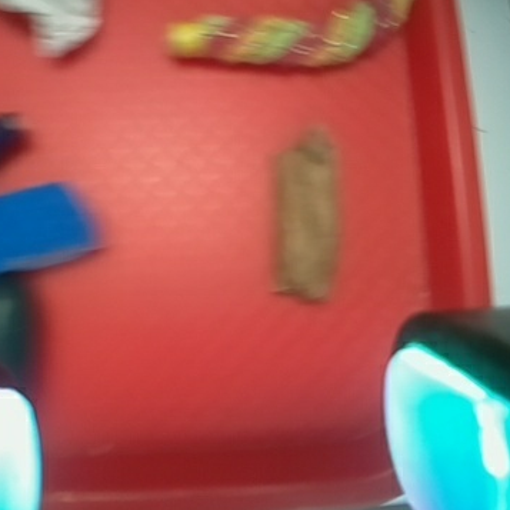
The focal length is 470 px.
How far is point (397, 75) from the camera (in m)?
0.20
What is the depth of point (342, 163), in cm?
19.5
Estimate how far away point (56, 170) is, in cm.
18.8
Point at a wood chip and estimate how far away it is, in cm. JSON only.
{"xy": [305, 233], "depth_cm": 18.3}
